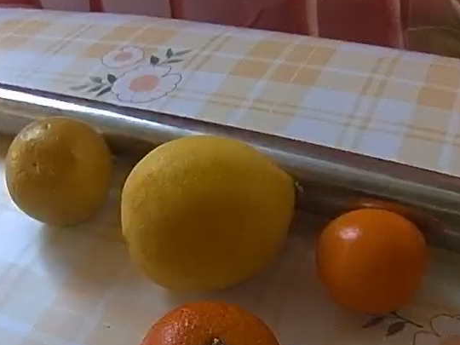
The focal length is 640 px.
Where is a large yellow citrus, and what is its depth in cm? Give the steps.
Position in the image: (208, 208)
Opposite edges: (121, 210), (291, 216)
Size in the image = sqrt((291 - 121)^2 + (216 - 210)^2) = 170 px
Physical size ≈ 5.9 cm
Depth = focal length * physical size / size in the image = 640 * 5.9 / 170 = 22.2 cm
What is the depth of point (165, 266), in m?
0.217
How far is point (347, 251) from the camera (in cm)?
21.1
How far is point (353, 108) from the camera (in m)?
0.315
